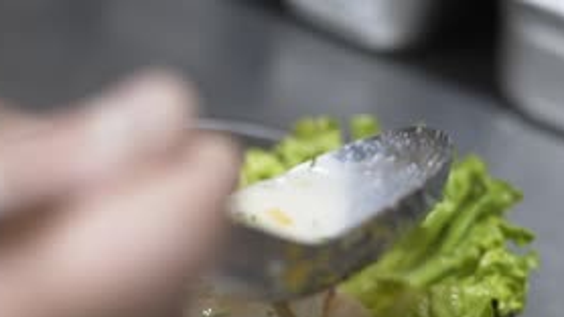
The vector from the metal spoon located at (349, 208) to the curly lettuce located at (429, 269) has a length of 5 inches.
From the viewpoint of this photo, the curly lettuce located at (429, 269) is 26 inches away.
